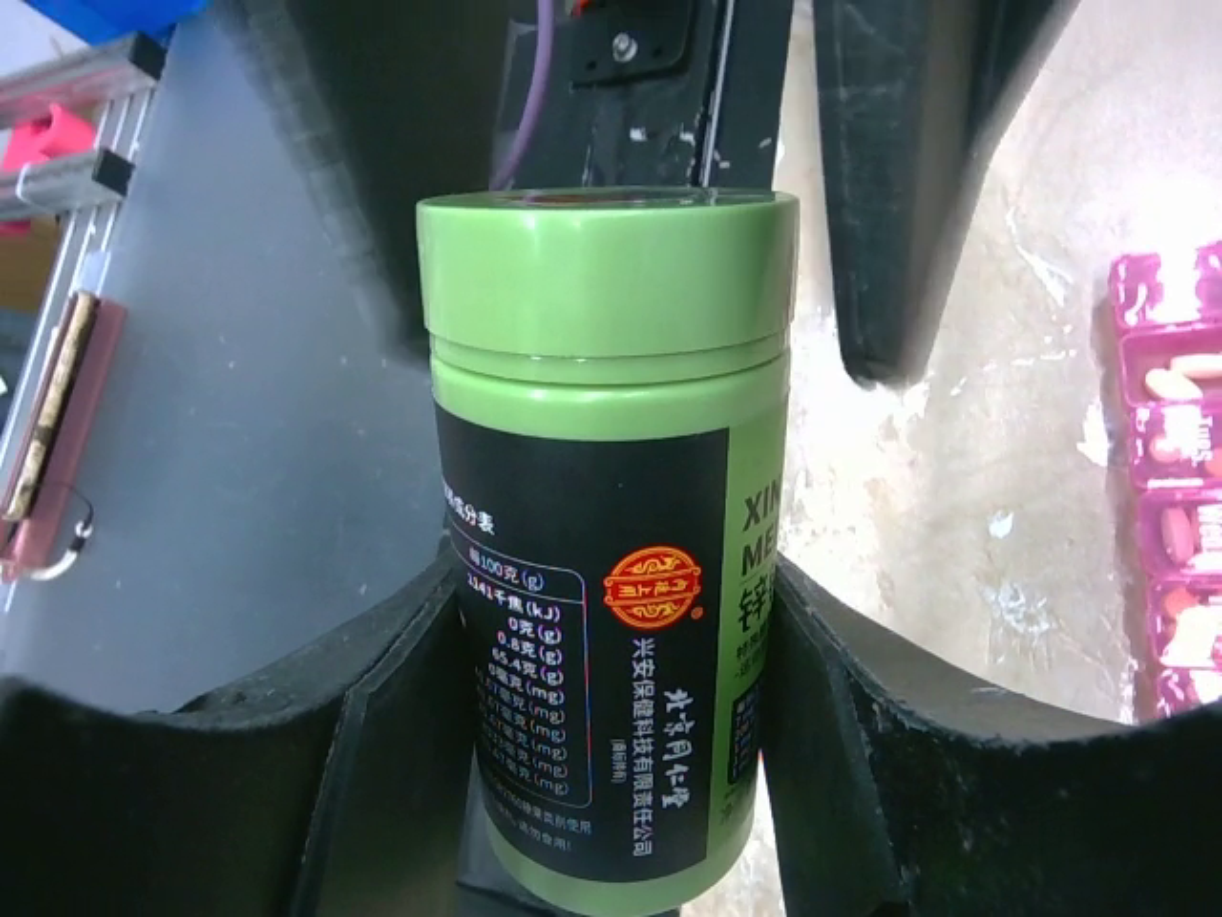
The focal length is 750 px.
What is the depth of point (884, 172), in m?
0.07
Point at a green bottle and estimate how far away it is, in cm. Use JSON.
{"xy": [608, 325], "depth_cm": 8.0}
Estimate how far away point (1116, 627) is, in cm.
25.9
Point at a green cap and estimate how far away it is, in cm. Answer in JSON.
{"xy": [583, 272], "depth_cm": 7.8}
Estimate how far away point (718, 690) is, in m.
0.11
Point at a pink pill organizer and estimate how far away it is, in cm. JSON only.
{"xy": [1165, 295], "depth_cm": 25.6}
